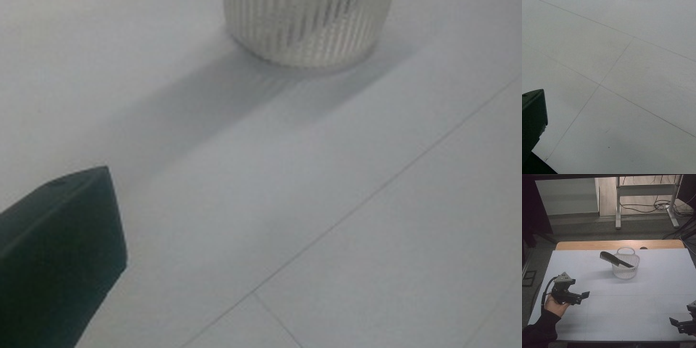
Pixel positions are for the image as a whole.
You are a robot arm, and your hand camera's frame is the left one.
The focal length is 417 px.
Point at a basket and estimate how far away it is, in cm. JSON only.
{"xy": [303, 27], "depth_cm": 26.5}
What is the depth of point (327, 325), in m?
0.205
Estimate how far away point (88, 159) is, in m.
0.233
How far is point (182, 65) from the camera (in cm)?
28.3
